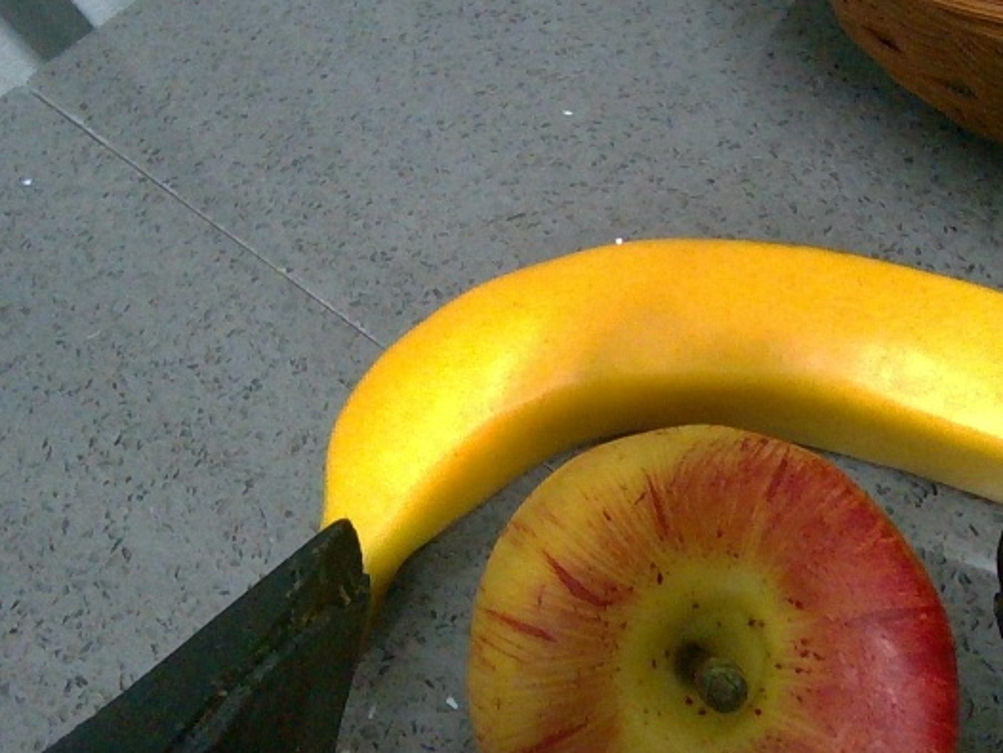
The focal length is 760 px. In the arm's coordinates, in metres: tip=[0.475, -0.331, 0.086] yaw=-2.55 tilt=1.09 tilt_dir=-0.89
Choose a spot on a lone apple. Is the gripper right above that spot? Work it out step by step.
Lone apple: at (712, 649)
Where the gripper would land: (664, 531)
Error right in the picture ≈ 0.006 m
Error up in the picture ≈ -0.015 m
Picture right, in the arm's axes = (cos(yaw), sin(yaw)) = (cos(-2.55), sin(-2.55)) = (-0.830, -0.558)
Picture up, in the arm's axes = (-sin(yaw), cos(yaw)) = (0.558, -0.830)
Move = error right * picture right + error up * picture up = 0.006 * (-0.830, -0.558) + (-0.015) * (0.558, -0.830) = (-0.013, 0.009) m
Goal = tip + move = (0.475, -0.331) + (-0.013, 0.009) = (0.462, -0.322) m
Length of the move = sqrt((-0.013)^2 + 0.009^2) = 0.016 m
Lined up (within 0.02 m)? 0.016 < 0.02, so yes
